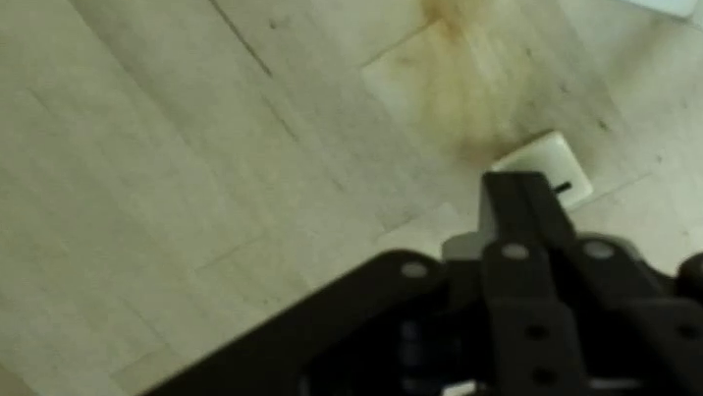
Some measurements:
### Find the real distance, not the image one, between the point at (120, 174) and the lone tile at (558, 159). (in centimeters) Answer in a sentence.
The distance from the point at (120, 174) to the lone tile at (558, 159) is 11.0cm.

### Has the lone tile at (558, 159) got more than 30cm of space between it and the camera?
no

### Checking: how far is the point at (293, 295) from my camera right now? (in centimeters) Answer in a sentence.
The point at (293, 295) lies at roughly 20.1cm from the camera.

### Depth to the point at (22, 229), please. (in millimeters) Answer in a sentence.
The point at (22, 229) lies at roughly 197mm from the camera.

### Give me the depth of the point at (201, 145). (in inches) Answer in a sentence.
The point at (201, 145) lies at roughly 7.1in from the camera.

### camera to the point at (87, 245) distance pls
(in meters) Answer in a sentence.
The point at (87, 245) has a depth from the camera of 0.198m.

